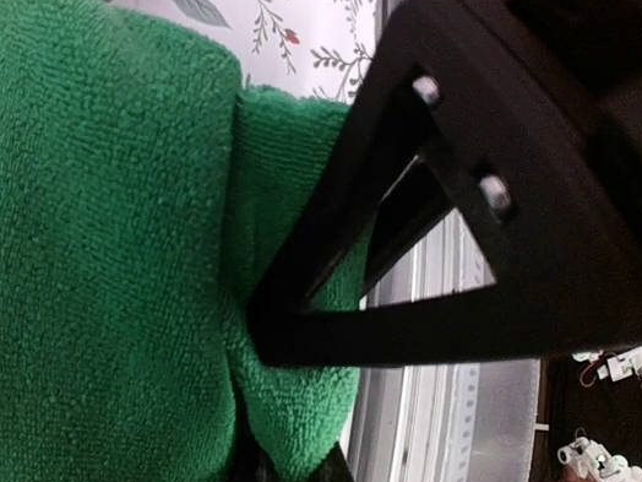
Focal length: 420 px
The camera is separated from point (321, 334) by 79mm.
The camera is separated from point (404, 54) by 65mm.
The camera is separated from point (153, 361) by 69mm.
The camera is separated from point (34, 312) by 54mm.
